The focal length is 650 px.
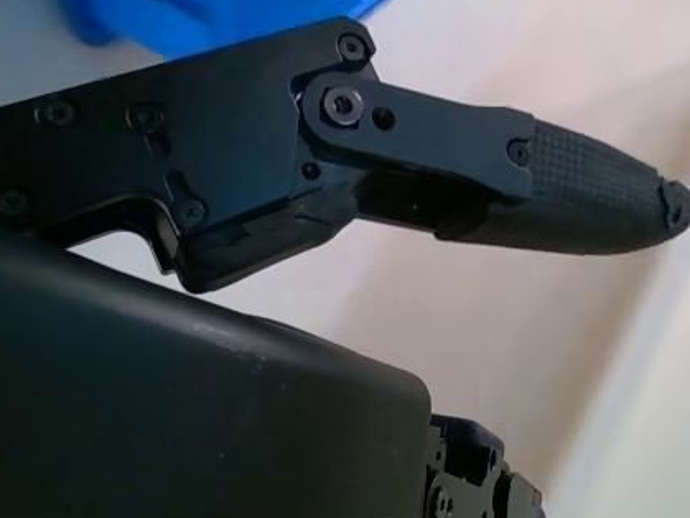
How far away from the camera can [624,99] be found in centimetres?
53.4

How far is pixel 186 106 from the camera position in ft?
0.255

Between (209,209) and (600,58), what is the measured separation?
561mm

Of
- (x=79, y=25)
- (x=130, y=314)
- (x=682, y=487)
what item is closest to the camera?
(x=130, y=314)

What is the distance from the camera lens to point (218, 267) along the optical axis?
7.9 cm

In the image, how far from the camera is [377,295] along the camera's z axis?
479mm

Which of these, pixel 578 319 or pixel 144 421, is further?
pixel 578 319

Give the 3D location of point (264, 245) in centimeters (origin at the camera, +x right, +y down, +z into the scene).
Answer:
(-1.0, -0.2, 8.1)

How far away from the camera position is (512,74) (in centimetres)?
55.5

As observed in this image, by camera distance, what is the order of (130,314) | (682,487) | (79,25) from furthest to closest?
(682,487), (79,25), (130,314)

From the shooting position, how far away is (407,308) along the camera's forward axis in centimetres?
47.7

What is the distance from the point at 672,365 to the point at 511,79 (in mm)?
271

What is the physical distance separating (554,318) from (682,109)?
22.4 centimetres

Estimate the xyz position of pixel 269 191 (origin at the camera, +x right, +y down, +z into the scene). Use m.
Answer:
(-0.009, -0.008, 0.080)

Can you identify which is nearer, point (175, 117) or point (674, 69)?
point (175, 117)

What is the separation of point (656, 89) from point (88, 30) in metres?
0.476

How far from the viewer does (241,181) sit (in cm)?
7.9

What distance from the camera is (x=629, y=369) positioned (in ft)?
1.117

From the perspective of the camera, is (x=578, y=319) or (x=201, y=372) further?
(x=578, y=319)

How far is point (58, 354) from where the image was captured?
58mm

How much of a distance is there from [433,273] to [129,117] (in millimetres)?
417

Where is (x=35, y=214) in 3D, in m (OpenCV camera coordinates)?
(-0.033, -0.005, 0.071)
